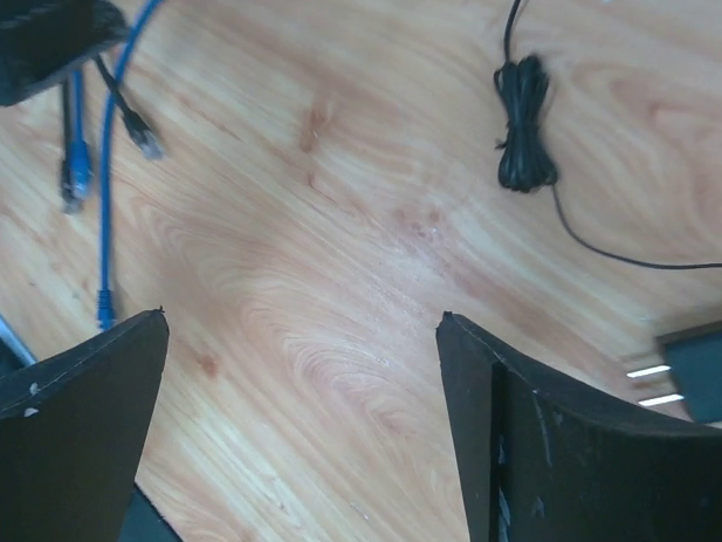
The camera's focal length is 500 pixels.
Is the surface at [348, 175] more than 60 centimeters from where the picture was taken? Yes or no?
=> no
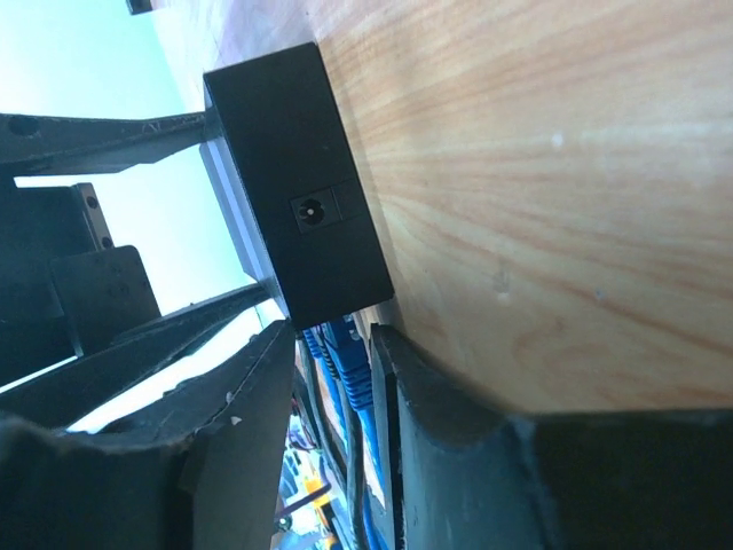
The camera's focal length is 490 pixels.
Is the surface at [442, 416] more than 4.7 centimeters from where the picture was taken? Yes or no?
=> yes
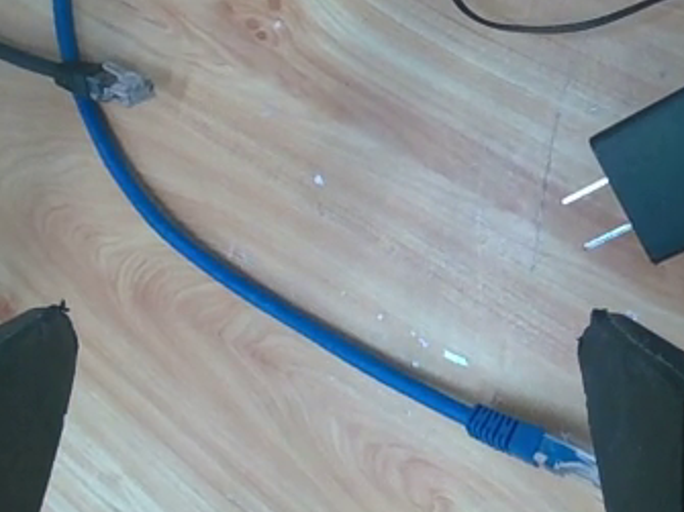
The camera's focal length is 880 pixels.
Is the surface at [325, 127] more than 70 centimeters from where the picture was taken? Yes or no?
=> no
